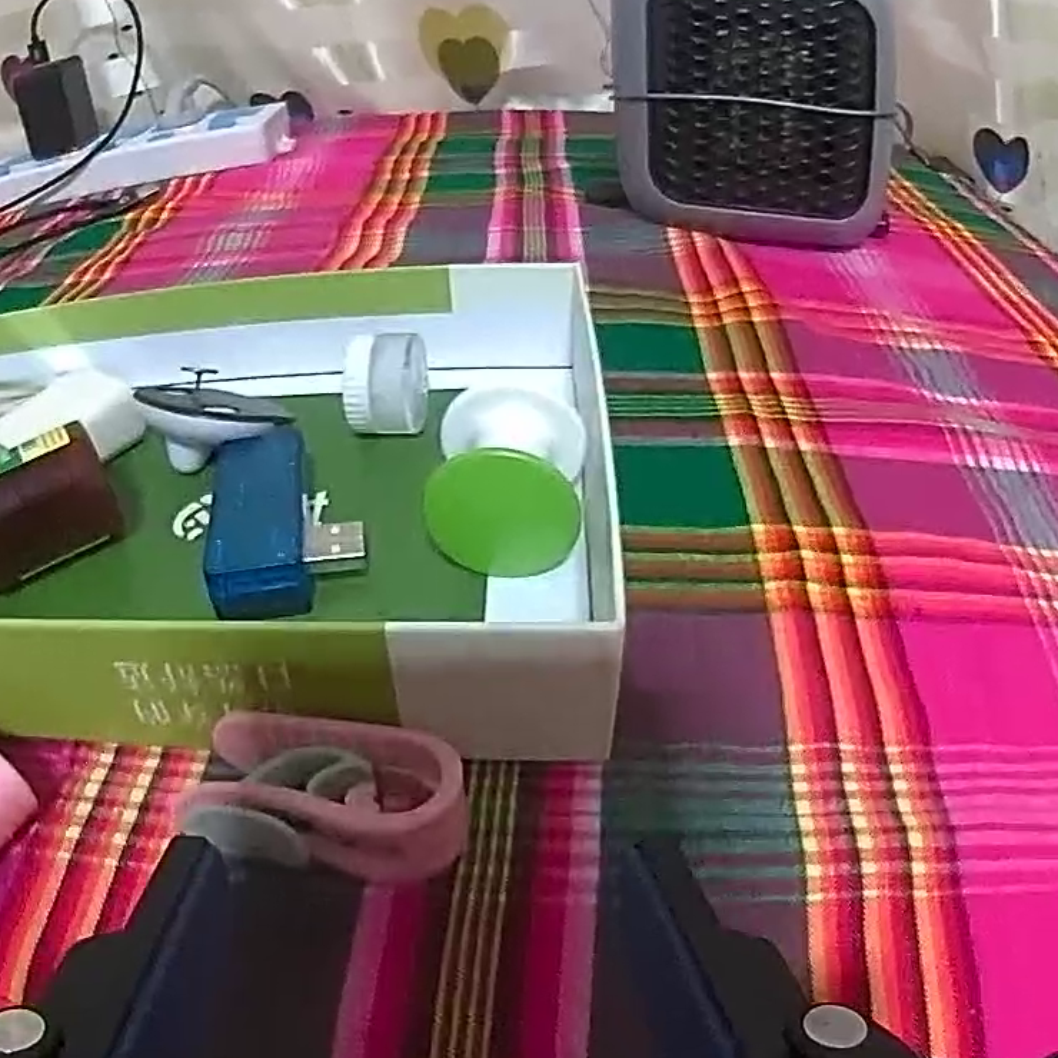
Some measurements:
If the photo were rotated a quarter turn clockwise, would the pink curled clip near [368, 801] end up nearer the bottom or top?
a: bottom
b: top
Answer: b
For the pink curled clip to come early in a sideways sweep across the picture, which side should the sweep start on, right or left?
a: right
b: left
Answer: b
